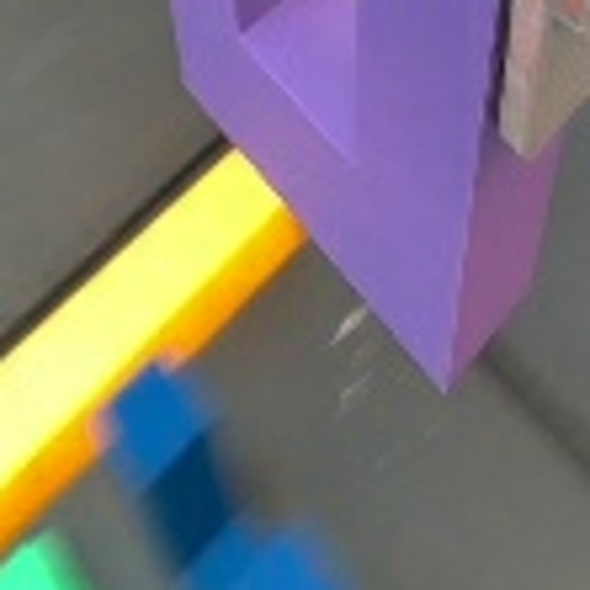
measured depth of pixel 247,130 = 23 cm
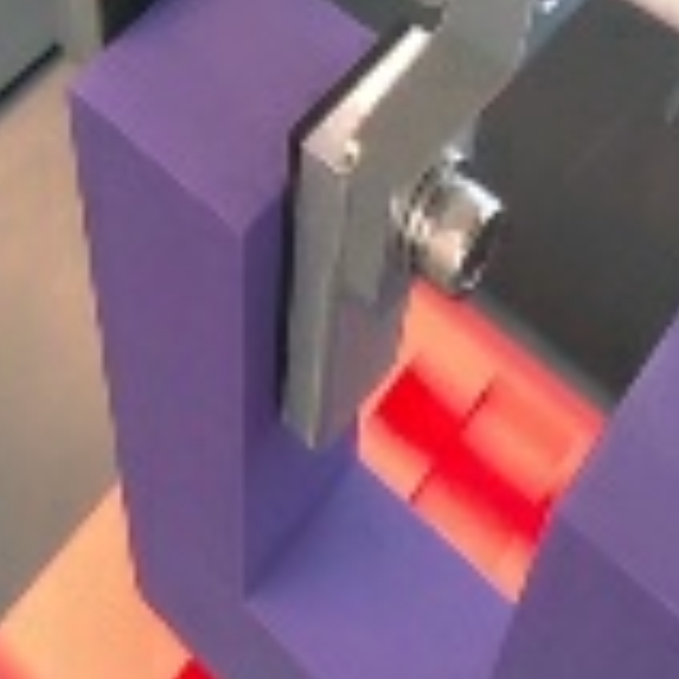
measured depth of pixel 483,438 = 46 cm
